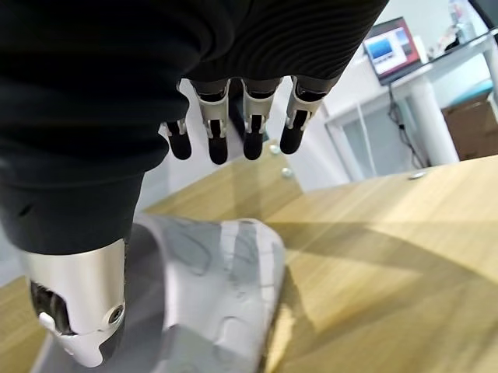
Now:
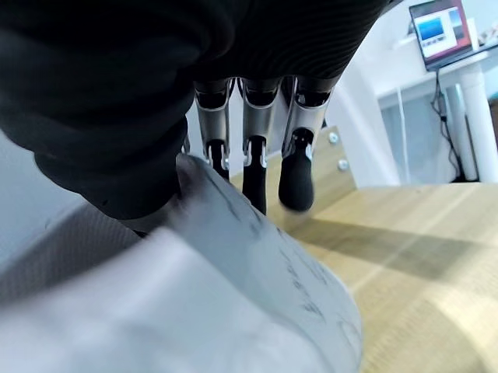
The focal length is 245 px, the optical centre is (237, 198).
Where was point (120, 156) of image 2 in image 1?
on the gripper
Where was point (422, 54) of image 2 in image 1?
[375, 71]
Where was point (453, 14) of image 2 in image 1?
[399, 34]
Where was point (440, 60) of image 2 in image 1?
[393, 75]
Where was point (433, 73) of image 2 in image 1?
[386, 87]
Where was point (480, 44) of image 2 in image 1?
[429, 58]
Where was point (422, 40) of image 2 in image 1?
[373, 58]
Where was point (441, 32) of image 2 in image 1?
[390, 50]
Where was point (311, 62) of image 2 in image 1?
on the gripper
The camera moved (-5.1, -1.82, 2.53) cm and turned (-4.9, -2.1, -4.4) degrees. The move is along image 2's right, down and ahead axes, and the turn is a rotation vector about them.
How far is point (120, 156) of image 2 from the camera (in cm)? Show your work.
In image 1: it moves with the camera, so can't triangulate
Estimated depth ≈ 6.2 cm
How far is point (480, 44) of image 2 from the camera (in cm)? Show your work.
In image 1: (429, 58)
Lens distortion: too large to triangulate
Estimated depth ≈ 95.2 cm
